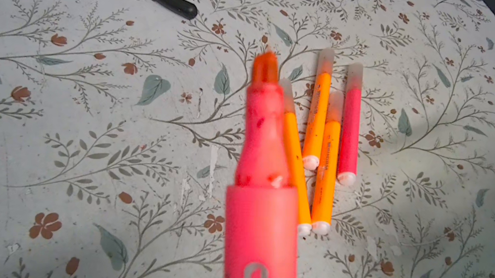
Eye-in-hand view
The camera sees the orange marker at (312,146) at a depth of 10.8 inches.
